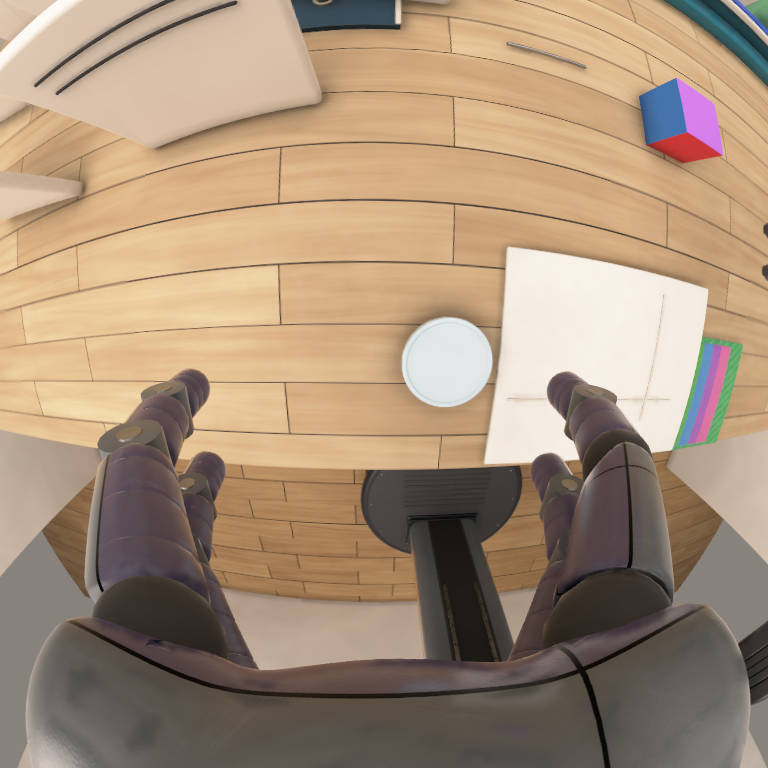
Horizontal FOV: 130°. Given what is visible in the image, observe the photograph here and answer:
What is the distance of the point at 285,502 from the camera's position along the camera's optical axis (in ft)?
4.701

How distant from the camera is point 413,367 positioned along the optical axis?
1.343 feet

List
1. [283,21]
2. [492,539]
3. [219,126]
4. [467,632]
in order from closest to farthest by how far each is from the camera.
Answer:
[283,21], [219,126], [467,632], [492,539]

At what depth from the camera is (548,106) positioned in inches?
12.74

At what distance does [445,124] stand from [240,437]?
0.530 meters

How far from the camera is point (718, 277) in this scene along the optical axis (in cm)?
39.9

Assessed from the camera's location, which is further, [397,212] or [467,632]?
[467,632]

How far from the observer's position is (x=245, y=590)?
1.678 m

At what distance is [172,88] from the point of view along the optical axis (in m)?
0.203

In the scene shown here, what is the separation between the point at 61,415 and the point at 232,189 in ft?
1.863

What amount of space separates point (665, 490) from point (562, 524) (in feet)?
7.524

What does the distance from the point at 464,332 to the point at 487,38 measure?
450 millimetres

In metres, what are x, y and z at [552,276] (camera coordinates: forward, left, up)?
(0.400, -0.226, 0.144)

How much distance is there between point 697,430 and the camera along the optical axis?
0.492 metres

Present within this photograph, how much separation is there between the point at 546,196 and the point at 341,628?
2011 millimetres

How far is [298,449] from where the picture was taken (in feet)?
1.602

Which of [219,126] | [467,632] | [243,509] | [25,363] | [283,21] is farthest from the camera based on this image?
[243,509]

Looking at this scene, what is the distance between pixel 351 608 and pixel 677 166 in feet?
7.322

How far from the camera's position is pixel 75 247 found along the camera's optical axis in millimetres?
364

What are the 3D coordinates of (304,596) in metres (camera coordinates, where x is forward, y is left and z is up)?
(1.684, 0.468, -1.251)

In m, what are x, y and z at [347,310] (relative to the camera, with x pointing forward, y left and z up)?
(0.423, 0.047, 0.094)

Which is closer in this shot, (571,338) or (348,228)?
(348,228)

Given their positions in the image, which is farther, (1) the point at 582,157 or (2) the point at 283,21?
(1) the point at 582,157
